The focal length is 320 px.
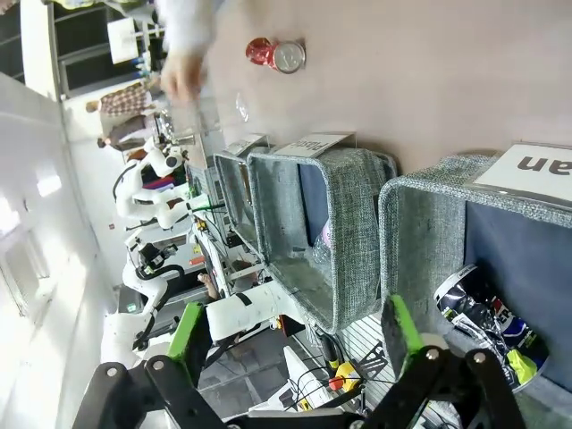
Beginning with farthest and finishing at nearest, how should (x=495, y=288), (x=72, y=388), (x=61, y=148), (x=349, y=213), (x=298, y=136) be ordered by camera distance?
(x=61, y=148)
(x=72, y=388)
(x=298, y=136)
(x=349, y=213)
(x=495, y=288)

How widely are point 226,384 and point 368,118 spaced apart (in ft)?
15.046

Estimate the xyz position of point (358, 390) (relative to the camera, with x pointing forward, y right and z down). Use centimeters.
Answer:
(85.5, 21.5, 50.3)

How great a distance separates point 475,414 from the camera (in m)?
0.075

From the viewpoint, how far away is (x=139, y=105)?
402.0 cm

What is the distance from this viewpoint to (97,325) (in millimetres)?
3730

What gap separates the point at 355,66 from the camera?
0.367 meters

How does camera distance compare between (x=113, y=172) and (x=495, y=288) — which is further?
(x=113, y=172)

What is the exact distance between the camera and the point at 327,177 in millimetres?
323

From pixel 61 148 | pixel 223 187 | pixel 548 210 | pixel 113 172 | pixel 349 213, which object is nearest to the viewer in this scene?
pixel 548 210

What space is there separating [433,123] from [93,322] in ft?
14.873

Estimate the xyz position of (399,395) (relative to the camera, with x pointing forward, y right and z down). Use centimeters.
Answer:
(7.8, 3.2, 4.9)

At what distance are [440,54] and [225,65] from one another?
665 millimetres

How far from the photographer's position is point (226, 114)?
35.56 inches

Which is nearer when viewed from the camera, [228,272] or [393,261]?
[393,261]

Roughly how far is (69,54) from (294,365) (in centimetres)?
587.5

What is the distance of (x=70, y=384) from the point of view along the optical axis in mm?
2277

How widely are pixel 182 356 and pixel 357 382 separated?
0.945 m

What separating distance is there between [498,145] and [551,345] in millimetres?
190

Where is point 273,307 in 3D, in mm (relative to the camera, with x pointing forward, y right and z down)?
(978, -38, 270)

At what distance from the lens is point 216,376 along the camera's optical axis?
4.256 meters

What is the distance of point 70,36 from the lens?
4057 millimetres

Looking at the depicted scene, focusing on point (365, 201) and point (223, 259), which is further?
point (223, 259)
